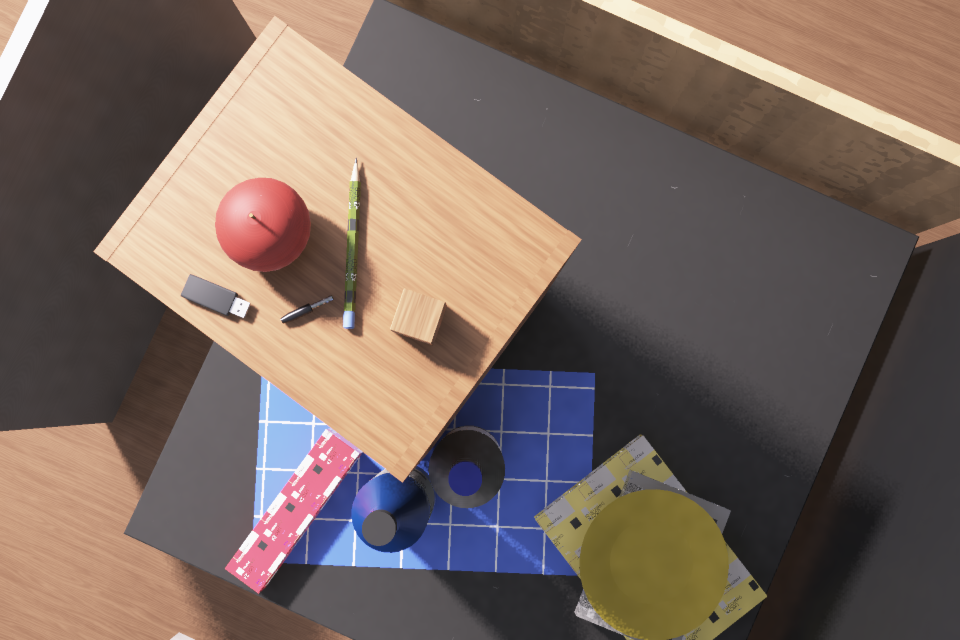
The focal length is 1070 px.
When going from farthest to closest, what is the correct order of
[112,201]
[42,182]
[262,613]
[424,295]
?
[262,613] > [112,201] > [42,182] > [424,295]

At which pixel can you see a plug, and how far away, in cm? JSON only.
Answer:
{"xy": [304, 310], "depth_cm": 79.2}

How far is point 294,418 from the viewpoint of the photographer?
125.0cm

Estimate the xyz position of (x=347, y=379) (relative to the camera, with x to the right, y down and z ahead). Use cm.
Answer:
(-9.8, 4.4, 79.6)

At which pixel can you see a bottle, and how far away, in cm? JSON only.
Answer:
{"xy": [466, 467], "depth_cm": 94.7}

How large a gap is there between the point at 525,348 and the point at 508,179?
20.1 centimetres

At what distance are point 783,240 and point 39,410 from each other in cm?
110.7

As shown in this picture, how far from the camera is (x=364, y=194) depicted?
2.641 ft

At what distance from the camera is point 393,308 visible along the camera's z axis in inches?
31.46

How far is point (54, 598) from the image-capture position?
6.410 feet

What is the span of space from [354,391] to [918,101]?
1.595 meters

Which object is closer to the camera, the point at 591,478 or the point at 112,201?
the point at 591,478

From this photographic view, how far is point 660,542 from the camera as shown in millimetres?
1189

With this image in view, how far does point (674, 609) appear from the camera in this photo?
3.869 feet

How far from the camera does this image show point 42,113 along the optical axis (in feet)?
4.076

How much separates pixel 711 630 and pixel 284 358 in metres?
0.662

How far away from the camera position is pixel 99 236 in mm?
1552

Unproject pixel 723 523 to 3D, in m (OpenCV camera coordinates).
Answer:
(0.272, 0.227, 1.195)

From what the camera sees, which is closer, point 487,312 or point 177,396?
point 487,312
